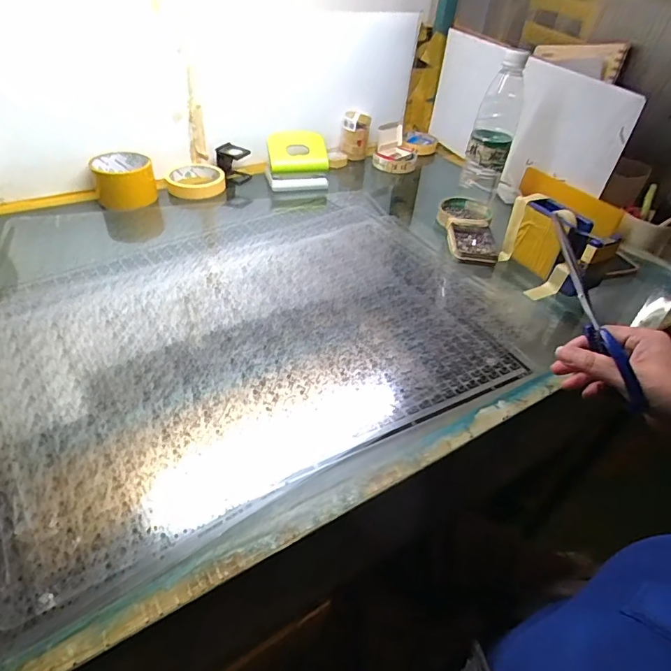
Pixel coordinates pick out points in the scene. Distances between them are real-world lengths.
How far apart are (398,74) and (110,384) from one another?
1.00 m

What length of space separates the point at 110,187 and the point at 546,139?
27.02 inches

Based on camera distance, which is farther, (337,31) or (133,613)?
(337,31)

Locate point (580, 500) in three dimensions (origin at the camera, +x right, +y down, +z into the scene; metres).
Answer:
(0.602, 0.406, 1.124)

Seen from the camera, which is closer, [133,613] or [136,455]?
[133,613]

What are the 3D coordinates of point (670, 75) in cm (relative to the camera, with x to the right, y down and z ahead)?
(52.5, -40.7, 71.6)

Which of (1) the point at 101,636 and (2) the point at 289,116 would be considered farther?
(2) the point at 289,116

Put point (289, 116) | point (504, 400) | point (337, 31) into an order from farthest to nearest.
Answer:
point (289, 116) > point (337, 31) > point (504, 400)

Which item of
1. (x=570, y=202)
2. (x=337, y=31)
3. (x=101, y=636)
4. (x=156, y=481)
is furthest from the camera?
(x=337, y=31)

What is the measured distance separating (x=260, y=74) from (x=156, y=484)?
1261 millimetres

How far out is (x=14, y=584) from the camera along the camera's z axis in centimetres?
29.1

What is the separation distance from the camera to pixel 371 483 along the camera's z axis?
371 millimetres

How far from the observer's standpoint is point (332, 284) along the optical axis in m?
0.57

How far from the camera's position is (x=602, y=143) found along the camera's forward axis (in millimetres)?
704

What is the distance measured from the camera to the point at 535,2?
96.0 centimetres

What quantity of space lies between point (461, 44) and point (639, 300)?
1.797ft

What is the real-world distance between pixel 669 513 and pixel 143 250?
1274mm

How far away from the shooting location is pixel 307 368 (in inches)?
17.86

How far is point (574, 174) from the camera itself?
747mm

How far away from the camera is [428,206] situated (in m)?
1.05

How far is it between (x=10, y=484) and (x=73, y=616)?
0.384 ft

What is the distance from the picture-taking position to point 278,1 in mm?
1040

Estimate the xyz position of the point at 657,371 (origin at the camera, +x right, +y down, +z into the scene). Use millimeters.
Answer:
(268, 30, 380)
